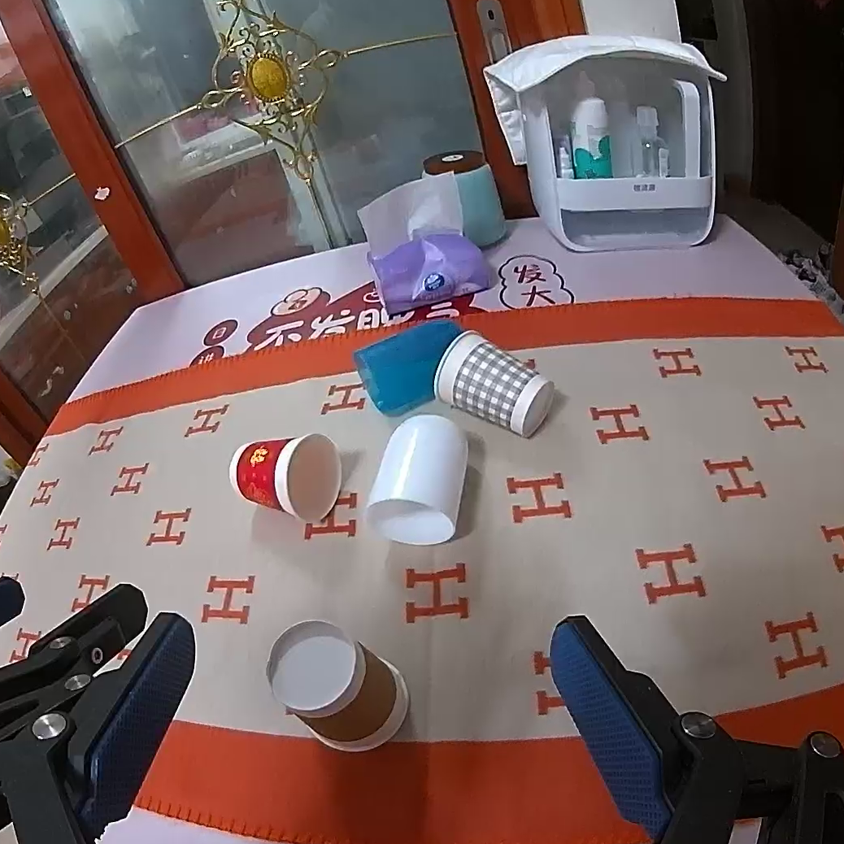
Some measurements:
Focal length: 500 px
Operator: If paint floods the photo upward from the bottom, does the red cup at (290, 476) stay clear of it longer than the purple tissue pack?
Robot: no
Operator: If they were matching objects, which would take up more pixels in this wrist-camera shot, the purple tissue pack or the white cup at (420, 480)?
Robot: the white cup
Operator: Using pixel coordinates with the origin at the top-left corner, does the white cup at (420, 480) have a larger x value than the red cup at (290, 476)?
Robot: yes
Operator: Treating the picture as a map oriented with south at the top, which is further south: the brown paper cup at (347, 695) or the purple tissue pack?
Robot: the purple tissue pack
